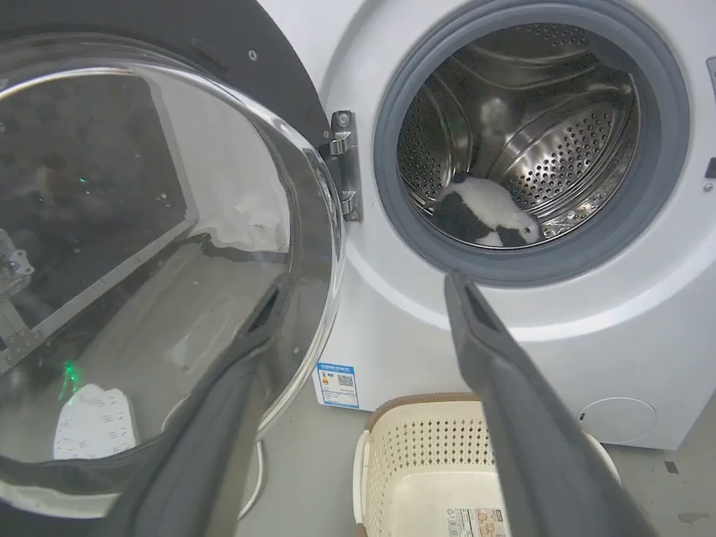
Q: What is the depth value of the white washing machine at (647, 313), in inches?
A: 17.1 inches
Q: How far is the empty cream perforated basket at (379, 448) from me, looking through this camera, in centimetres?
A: 54.2 centimetres
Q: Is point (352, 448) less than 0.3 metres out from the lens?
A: no
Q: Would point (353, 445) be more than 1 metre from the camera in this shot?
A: no
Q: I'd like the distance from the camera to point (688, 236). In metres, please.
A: 0.392 metres
